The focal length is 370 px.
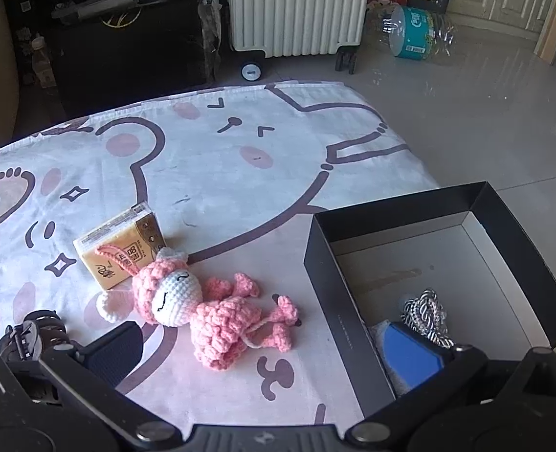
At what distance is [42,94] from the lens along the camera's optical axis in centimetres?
70.3

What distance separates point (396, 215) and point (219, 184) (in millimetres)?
193

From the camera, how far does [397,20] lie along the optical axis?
3.170 feet

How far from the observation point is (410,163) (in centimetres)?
44.8

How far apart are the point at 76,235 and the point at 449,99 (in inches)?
38.48

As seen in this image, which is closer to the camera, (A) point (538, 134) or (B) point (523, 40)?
(A) point (538, 134)

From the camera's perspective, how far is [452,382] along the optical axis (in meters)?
0.075

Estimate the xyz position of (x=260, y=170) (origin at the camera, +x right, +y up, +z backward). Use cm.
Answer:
(-2.0, 6.4, -41.9)

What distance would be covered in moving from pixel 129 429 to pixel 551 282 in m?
0.348

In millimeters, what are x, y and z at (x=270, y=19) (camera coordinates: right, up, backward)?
(-14, 503, -790)

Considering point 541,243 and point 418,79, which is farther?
point 418,79

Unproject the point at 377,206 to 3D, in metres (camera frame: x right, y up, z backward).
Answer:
(0.086, 0.017, -0.306)

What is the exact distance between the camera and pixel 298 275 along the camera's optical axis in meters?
0.331

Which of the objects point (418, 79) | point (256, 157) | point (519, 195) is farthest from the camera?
point (418, 79)

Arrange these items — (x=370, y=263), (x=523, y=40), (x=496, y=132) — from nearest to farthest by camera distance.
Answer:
(x=370, y=263) → (x=496, y=132) → (x=523, y=40)

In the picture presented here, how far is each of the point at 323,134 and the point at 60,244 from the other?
346 mm

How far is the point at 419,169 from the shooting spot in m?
0.444

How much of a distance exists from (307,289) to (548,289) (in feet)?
0.763

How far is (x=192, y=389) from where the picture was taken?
259 millimetres

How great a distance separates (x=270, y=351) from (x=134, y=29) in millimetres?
704

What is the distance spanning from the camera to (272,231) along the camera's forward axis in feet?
1.188

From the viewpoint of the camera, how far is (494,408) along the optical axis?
0.060m

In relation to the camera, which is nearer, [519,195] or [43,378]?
[43,378]
